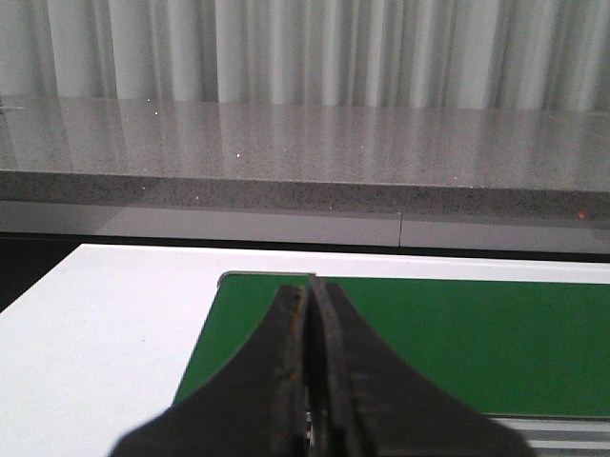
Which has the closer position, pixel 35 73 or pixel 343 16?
pixel 343 16

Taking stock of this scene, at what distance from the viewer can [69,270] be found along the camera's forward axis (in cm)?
54.9

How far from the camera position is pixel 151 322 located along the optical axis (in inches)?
17.95

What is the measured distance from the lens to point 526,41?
3.408 ft

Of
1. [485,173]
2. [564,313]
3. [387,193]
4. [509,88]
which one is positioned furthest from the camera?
[509,88]

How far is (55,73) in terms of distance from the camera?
1.09 m

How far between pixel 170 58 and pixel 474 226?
0.81 m

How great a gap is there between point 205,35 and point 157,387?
0.88m

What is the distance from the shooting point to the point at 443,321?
34.5 centimetres

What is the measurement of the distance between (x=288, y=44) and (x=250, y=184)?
23.36 inches

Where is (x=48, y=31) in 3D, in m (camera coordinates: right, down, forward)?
(-0.586, -0.399, 1.071)

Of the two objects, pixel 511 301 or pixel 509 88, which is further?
pixel 509 88

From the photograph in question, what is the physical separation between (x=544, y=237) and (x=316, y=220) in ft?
0.93

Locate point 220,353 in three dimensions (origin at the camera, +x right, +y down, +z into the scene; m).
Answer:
(-0.056, 0.096, 0.309)

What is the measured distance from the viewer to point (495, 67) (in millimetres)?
1060

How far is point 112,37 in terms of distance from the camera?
1.04 meters

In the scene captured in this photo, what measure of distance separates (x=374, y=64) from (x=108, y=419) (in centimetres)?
91.5

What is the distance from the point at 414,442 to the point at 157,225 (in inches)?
23.22

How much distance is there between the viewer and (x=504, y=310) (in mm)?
357

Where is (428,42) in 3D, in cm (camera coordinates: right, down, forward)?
(27.0, -36.4, 103.5)

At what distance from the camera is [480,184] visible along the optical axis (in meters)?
0.56

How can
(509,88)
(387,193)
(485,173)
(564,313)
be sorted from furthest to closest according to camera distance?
1. (509,88)
2. (485,173)
3. (387,193)
4. (564,313)
